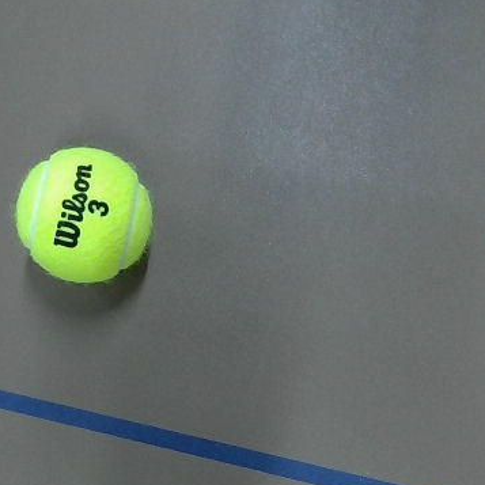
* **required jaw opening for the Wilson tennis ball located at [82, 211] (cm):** 6
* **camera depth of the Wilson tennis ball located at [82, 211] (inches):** 12
